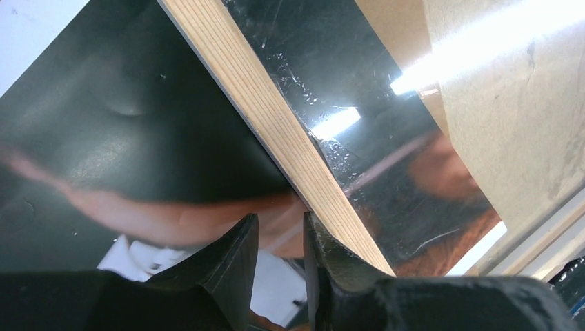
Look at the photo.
How far away from the viewer does the surface at <377, 78> sit? Use mm.
155
Measure how much further back the surface at <548, 32> is relative to the surface at <132, 69>. Use mm.
73
The surface at <546, 236> is how far from the camera? Use mm.
248
How far into the scene is the surface at <483, 192>, counting from the camera? Use mm.
218
Along the viewing direction, how far away is the surface at <344, 267>? Use mm.
78
what depth is the surface at <339, 43> at
Use mm.
142
